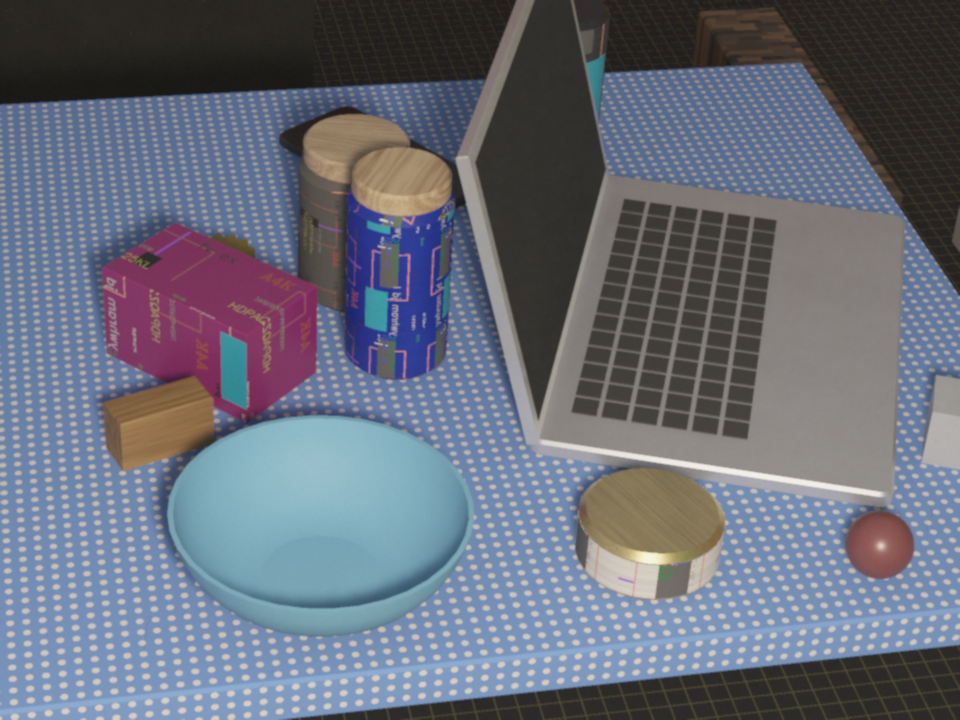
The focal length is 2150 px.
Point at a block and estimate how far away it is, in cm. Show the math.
Pixel: (159, 423)
Edge pixels: (106, 439), (213, 407)
Size in the image = √((213 − 106)² + (439 − 407)²) = 112 px
Real size ≈ 6.7 cm
Depth = focal length × real size ÷ size in the image = 2150 × 6.7 ÷ 112 = 128.6 cm
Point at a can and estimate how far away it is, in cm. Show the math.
Pixel: (649, 534)
Edge pixels: (577, 522), (721, 545)
Size in the image = √((721 − 577)² + (545 − 522)²) = 146 px
Real size ≈ 8.3 cm
Depth = focal length × real size ÷ size in the image = 2150 × 8.3 ÷ 146 = 122.2 cm
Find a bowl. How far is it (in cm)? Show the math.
Pixel: (320, 523)
Edge pixels: (169, 526), (472, 526)
Size in the image = 472 − 169 = 303 px
Real size ≈ 16.7 cm
Depth = focal length × real size ÷ size in the image = 2150 × 16.7 ÷ 303 = 118.5 cm
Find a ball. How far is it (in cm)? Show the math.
Pixel: (879, 544)
Edge pixels: (845, 545), (914, 545)
Size in the image = 914 − 845 = 69 px
Real size ≈ 3.9 cm
Depth = focal length × real size ÷ size in the image = 2150 × 3.9 ÷ 69 = 121.5 cm
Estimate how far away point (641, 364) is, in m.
1.396
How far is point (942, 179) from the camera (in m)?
3.420
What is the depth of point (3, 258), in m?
1.477
